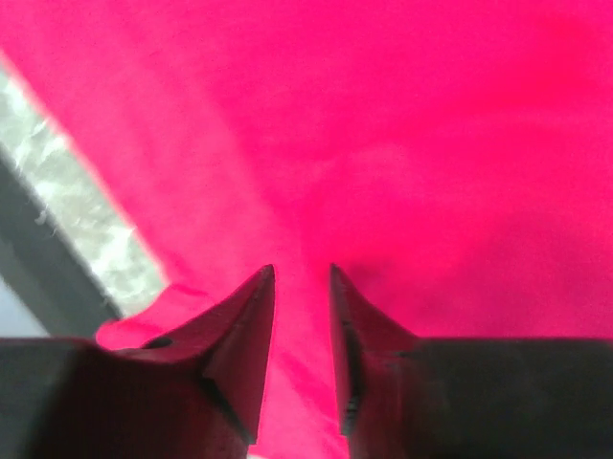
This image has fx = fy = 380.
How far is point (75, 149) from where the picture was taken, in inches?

Somewhere near 9.1 in.

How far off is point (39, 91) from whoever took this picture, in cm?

Depth: 21.9 cm.

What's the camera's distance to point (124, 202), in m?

The camera is 0.236 m from point (124, 202).

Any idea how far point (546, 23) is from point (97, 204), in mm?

Looks like 258 mm.

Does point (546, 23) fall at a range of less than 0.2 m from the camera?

Yes.

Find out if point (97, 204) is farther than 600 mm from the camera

No.

